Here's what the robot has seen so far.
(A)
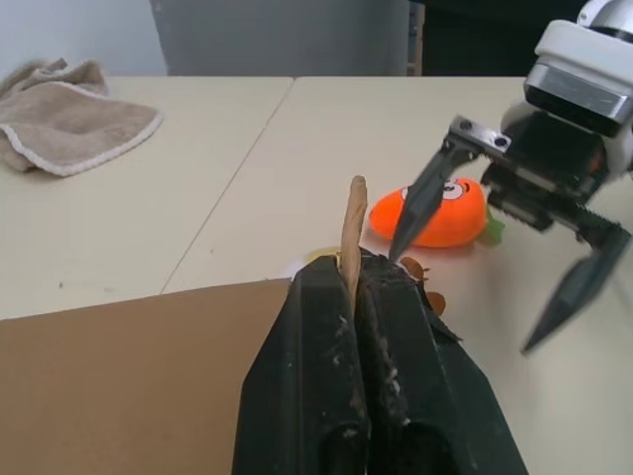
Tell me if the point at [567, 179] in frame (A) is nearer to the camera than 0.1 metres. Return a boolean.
False
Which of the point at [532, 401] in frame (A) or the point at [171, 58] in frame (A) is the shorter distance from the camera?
The point at [532, 401] in frame (A).
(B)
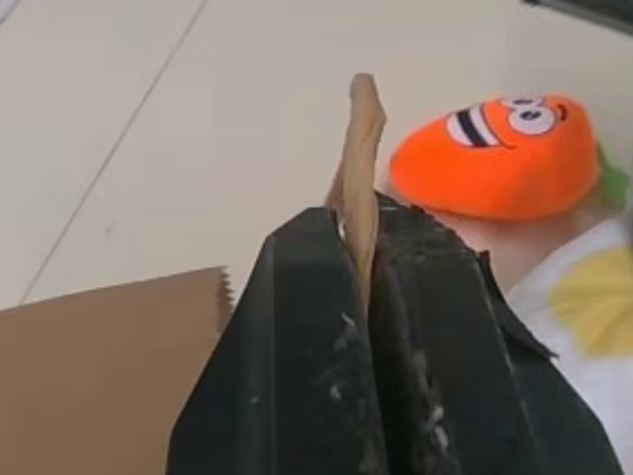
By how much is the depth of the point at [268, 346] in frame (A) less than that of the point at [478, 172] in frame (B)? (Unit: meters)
0.33 metres.
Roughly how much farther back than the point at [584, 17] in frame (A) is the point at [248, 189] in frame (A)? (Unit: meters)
0.25 metres.
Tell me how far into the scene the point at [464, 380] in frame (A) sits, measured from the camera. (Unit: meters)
0.06 metres.
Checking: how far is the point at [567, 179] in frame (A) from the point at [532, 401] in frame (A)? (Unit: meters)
0.15 metres.
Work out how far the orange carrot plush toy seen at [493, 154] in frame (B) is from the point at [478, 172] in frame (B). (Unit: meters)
0.01 metres.
